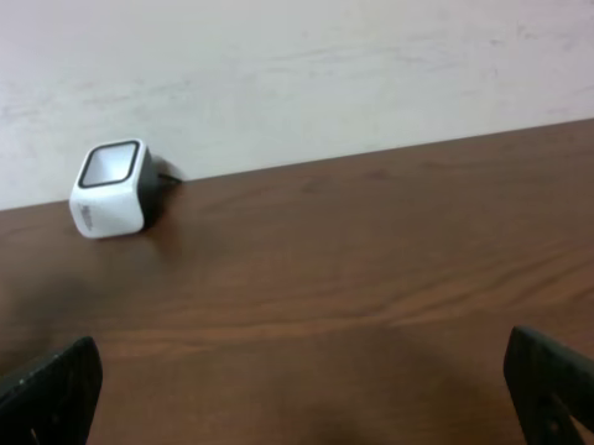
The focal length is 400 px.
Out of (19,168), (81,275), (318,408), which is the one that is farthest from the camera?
(19,168)

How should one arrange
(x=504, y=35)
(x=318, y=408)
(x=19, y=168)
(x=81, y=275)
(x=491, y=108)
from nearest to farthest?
1. (x=318, y=408)
2. (x=81, y=275)
3. (x=504, y=35)
4. (x=491, y=108)
5. (x=19, y=168)

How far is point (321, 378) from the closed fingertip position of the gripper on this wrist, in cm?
19.9

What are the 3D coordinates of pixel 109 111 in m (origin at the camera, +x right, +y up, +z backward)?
(-0.263, 0.156, -0.561)

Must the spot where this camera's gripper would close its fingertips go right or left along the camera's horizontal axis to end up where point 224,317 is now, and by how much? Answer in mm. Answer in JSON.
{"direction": "left", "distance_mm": 62}

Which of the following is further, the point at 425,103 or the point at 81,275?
the point at 425,103

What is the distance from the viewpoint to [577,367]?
7.2cm

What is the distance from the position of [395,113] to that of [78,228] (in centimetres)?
44.5

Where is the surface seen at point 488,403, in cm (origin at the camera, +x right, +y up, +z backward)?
(11.7, -11.1, -24.3)

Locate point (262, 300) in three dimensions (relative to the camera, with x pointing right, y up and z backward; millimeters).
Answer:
(-30, -70, -358)

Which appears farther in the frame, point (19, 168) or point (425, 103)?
point (19, 168)

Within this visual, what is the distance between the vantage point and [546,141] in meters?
0.53

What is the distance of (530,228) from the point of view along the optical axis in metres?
0.38

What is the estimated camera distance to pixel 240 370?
297mm

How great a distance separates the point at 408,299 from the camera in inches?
12.93

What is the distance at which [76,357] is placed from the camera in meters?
0.09

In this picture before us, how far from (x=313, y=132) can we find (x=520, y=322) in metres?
0.38

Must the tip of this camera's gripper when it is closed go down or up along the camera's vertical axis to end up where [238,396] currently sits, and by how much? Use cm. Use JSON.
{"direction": "down", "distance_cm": 8.7}

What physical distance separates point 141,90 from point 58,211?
224mm

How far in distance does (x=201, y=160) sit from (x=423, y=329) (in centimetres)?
41.9

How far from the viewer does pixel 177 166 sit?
0.60 meters

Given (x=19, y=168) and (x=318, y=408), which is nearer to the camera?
(x=318, y=408)

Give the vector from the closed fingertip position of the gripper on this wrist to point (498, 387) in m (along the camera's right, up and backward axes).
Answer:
(0.127, -0.070, -0.156)

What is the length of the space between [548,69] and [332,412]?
0.53m

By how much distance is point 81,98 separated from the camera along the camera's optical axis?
550mm

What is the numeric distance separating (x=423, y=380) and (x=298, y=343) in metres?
0.10

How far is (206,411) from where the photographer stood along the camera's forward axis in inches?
10.73
